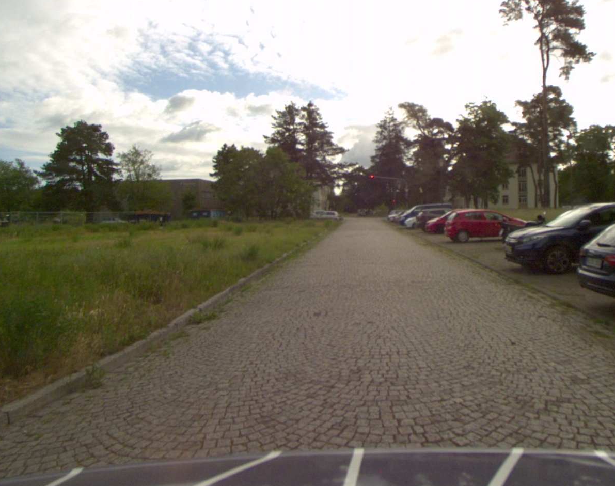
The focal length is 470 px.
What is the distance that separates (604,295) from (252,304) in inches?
235

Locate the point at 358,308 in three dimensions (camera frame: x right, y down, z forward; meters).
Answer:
(0.95, 1.13, 8.26)

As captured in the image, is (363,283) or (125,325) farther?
(363,283)

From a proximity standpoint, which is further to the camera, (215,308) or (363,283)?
(363,283)

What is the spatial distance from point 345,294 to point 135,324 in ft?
12.9

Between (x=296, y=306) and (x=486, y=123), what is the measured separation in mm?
71173

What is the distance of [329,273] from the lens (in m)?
12.6

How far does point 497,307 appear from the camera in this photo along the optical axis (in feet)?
25.8

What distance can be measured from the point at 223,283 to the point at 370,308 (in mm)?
3974

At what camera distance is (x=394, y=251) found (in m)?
17.8

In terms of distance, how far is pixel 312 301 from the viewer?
907 centimetres

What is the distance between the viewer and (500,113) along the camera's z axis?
69.9m

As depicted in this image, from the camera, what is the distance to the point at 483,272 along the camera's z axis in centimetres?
1232

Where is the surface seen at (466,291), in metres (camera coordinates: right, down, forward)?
(3.28, 0.99, 9.32)

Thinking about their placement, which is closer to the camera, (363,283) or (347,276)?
(363,283)

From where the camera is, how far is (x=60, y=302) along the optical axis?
773cm

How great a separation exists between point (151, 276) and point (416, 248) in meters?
12.2

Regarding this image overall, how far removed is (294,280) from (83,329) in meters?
6.13

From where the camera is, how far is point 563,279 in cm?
1019

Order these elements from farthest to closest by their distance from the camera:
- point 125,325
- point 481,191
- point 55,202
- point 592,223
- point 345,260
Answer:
point 55,202, point 481,191, point 345,260, point 592,223, point 125,325

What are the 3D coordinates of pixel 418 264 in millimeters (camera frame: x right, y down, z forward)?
(3390, 633, 13805)

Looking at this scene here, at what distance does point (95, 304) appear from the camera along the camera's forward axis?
24.3 ft

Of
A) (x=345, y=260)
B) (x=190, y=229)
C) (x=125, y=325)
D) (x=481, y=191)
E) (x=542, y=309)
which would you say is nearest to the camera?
(x=125, y=325)
